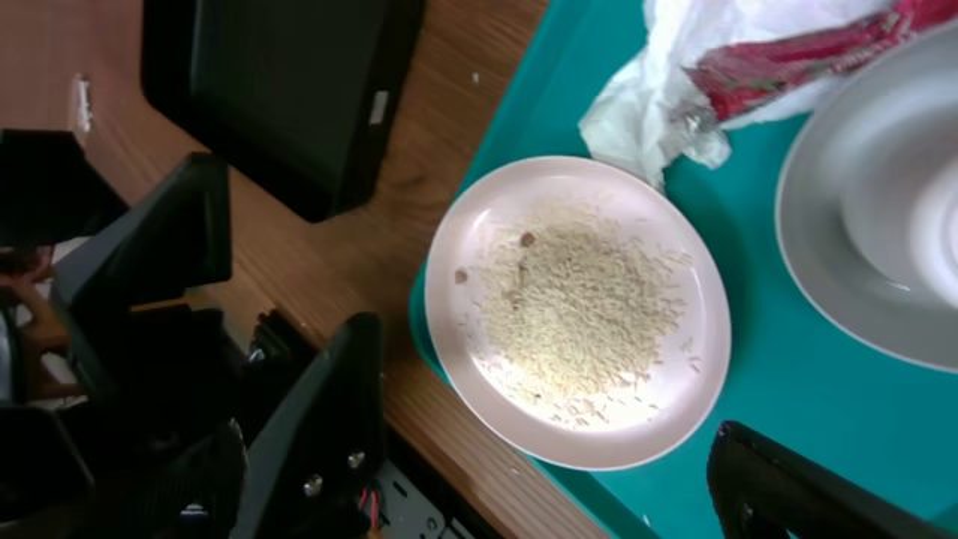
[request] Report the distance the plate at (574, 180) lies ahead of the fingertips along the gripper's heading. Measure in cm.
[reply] Around 19.7 cm
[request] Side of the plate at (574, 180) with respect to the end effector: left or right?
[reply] Right
